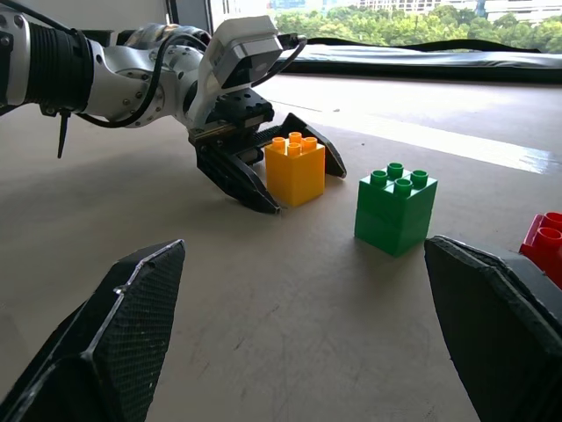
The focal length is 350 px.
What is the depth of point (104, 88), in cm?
27.6
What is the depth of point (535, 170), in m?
0.281
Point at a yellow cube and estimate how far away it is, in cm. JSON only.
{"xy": [295, 158], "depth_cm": 24.3}
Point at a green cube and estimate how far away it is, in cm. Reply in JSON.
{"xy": [397, 197], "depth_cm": 18.9}
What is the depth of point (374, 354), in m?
0.151
